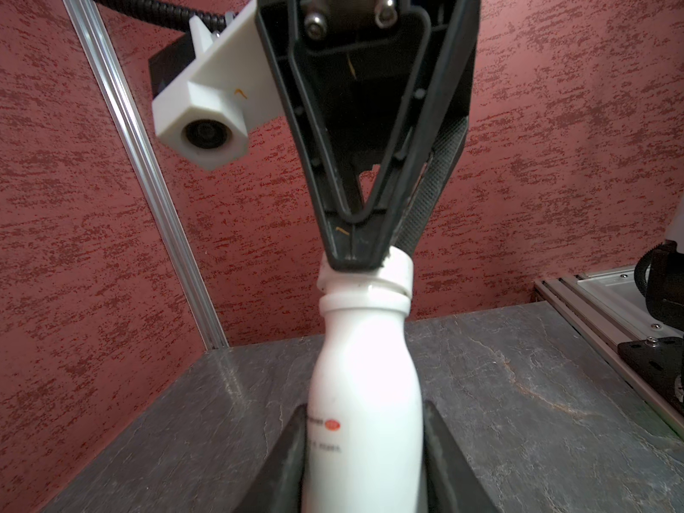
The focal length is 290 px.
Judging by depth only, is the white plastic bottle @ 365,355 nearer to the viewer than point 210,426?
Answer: Yep
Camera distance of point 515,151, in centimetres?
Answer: ~48.9 cm
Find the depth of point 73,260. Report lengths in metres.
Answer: ~0.495 m
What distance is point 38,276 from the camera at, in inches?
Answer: ~17.7 in
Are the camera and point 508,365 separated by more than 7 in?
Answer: Yep
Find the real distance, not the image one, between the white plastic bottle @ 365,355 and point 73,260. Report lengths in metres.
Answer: ~0.602 m
